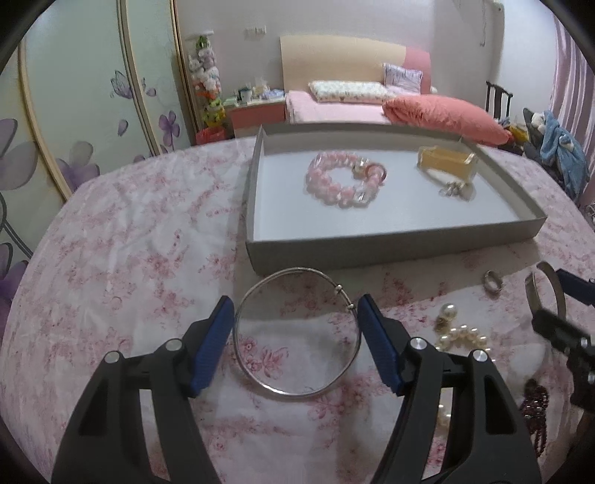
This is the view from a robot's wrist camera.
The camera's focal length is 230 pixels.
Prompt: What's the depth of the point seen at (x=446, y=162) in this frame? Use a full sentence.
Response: The estimated depth of the point seen at (x=446, y=162) from the camera is 21.9 cm.

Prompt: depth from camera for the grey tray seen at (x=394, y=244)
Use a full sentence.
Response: Seen from the camera, the grey tray seen at (x=394, y=244) lies at a depth of 14.0 cm.

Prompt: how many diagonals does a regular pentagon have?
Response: five diagonals

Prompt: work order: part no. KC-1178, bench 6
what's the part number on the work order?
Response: the part number is KC-1178.

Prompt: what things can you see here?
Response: there's a thin metal bangle, a grey-edged white tray with a pink beaded bracelet in it, some pearly beads, a ring and a bed in the background.

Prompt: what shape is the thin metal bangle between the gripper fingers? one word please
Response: round

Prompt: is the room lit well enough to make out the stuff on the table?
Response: yes, the light is soft but it's bright enough to see the things on the table clearly.

